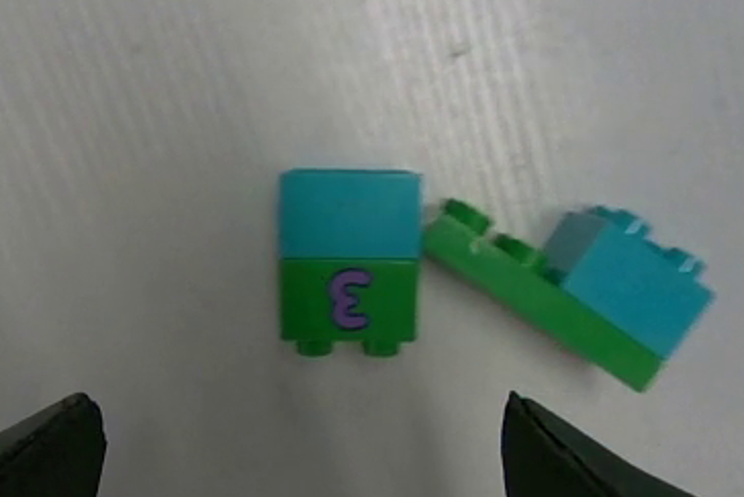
Question: A person stands opposite the camera, facing it. Is 'reach right from the cyan brick at (336, 211)' the right advice for getting the green lego at (499, 262)?
Answer: No.

Question: After turning the image 90 degrees clockwise, is the cyan brick at (336, 211) below or above the green lego at (499, 262)?
Answer: Above.

